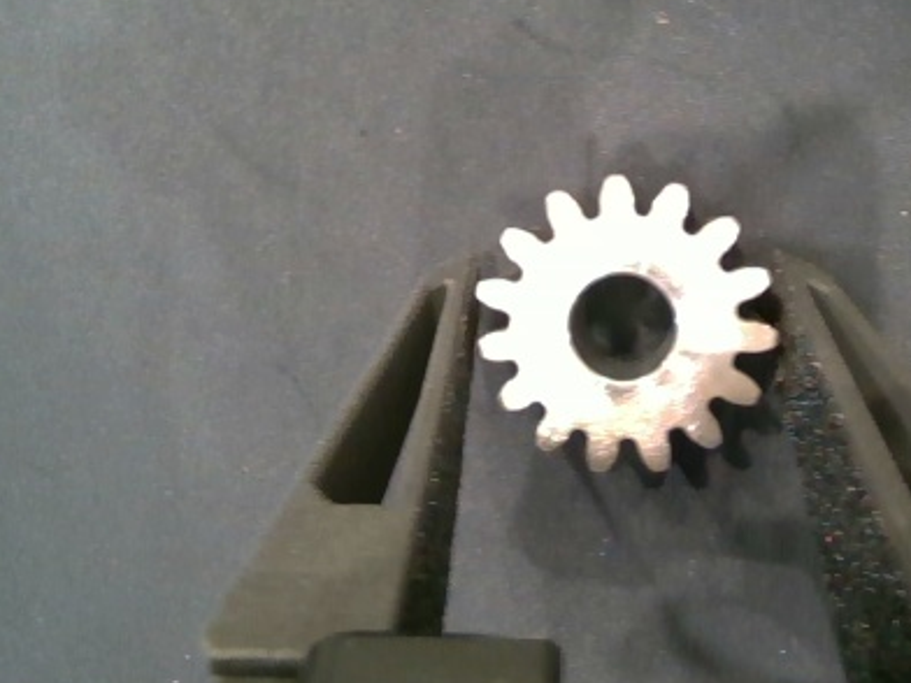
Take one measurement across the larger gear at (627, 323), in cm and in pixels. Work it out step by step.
True span ≈ 3.9 cm
Edge pixels: (627, 180), (627, 440)
Apparent span = 440 − 180 = 260 px
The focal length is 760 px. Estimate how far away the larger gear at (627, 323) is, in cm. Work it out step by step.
Depth = focal length × true span ÷ apparent span = 760 × 3.9 ÷ 260 = 11.4 cm
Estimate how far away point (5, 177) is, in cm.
14.2
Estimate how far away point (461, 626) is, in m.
0.141
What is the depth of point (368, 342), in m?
0.136
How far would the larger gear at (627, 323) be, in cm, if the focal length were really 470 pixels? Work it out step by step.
Depth = focal length × true span ÷ apparent span = 470 × 3.9 ÷ 260 = 7.0 cm
